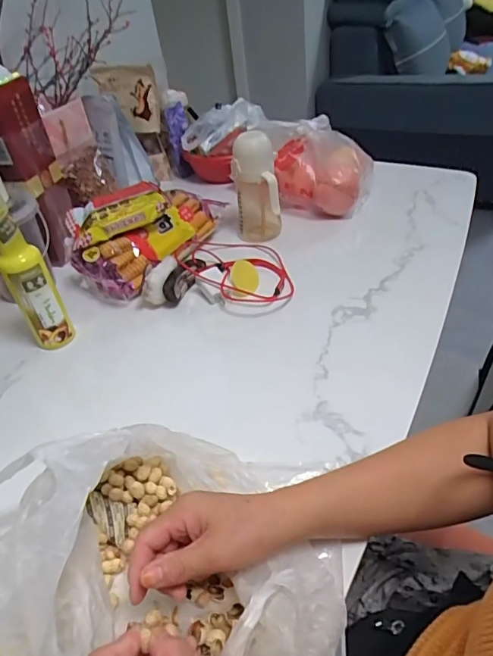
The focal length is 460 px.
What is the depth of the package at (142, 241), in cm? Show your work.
Endpoints: (85, 280), (191, 192)
Real size ~ 22.7 cm
Size in pixels = sqrt((191 - 85)**2 + (280 - 192)**2) = 138 px
Distance from the camera = focal length * real size / size in pixels = 460 * 22.7 / 138 = 75.7 cm
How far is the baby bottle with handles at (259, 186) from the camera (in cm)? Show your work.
Endpoints: (247, 131), (262, 242)
Real size ~ 18.6 cm
Size in pixels = sqrt((262 - 247)**2 + (242 - 131)**2) = 112 px
Distance from the camera = focal length * real size / size in pixels = 460 * 18.6 / 112 = 76.4 cm
